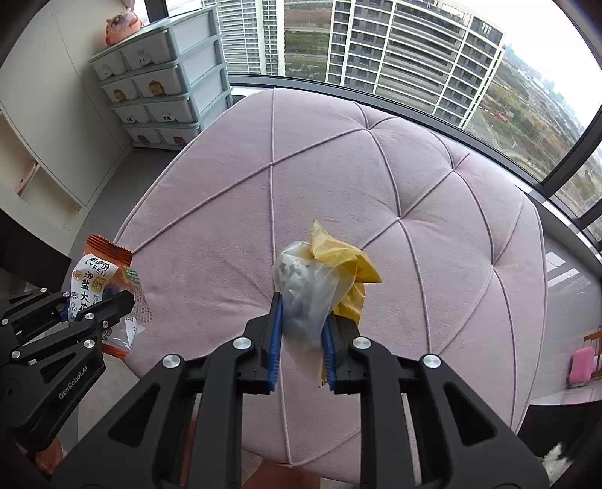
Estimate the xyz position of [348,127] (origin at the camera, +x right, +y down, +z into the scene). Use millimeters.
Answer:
(74, -178, 320)

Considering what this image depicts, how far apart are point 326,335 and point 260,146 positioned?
0.277 meters

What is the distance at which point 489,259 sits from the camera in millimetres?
238

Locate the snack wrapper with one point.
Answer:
[98,278]

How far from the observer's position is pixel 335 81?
1134mm

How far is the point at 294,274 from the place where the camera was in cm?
11.2

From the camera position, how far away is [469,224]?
253 millimetres

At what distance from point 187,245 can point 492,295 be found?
0.376 meters

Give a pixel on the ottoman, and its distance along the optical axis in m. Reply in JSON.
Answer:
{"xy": [413, 195], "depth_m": 0.270}

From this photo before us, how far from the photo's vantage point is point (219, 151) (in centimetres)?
29.7

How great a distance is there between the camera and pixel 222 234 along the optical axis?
243 millimetres

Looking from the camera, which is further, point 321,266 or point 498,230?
point 498,230

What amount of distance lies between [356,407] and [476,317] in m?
0.169

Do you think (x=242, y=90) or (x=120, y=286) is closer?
(x=120, y=286)

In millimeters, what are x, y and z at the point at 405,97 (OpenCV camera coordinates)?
(651, -898, 1113)

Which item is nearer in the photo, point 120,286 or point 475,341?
point 120,286

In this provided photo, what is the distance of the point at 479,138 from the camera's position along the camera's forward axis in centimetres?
100.3

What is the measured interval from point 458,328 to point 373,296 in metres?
0.110

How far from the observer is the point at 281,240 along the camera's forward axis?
0.794 feet
